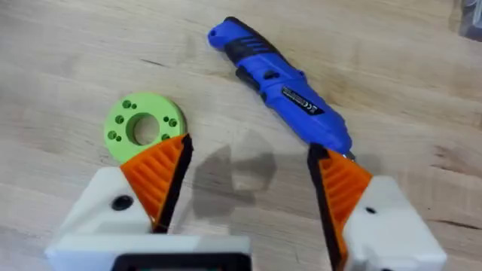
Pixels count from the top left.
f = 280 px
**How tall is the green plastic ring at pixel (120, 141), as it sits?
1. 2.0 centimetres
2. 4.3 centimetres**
1

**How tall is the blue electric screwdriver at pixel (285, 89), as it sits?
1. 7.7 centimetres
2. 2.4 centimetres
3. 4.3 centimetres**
3

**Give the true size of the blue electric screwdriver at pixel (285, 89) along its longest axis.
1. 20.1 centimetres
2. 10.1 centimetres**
1

